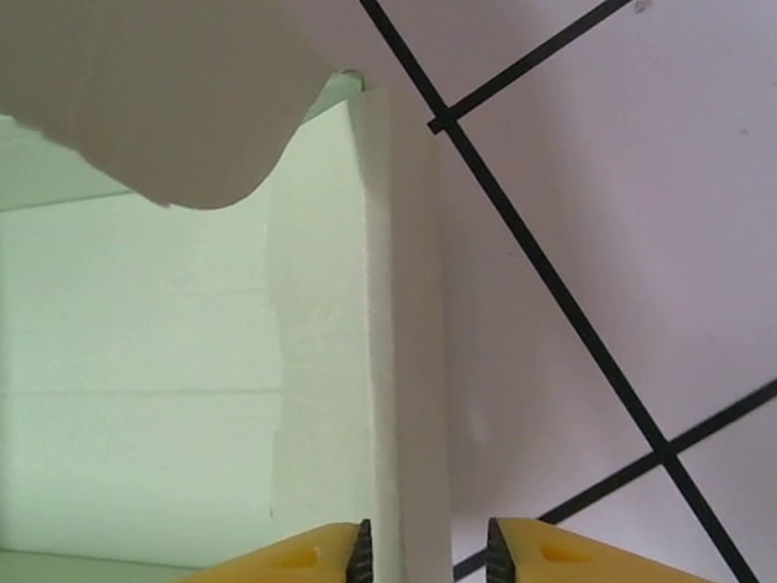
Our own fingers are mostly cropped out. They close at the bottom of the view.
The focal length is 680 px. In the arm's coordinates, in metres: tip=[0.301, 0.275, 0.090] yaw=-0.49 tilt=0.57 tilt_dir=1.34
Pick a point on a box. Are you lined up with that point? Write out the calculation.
Box: pixel (126, 392)
Going straight down, the gripper lands at: (479, 467)
Offset right in the image ≈ -0.097 m
Offset up in the image ≈ 0.021 m
Image right, in the arm's axes = (cos(yaw), sin(yaw)) = (cos(-0.49), sin(-0.49)) = (0.882, -0.471)
Image up, in the arm's axes = (-sin(yaw), cos(yaw)) = (0.471, 0.882)
Move = offset right × image right + offset up × image up = -0.097 × (0.882, -0.471) + 0.021 × (0.471, 0.882) = (-0.076, 0.064) m
New position = tip + move = (0.301, 0.275) + (-0.076, 0.064) = (0.225, 0.339) m
Length of the move = √((-0.076)² + 0.064²) = 0.099 m
Lined up (within 0.02 m)? 0.099 ≥ 0.02, so no
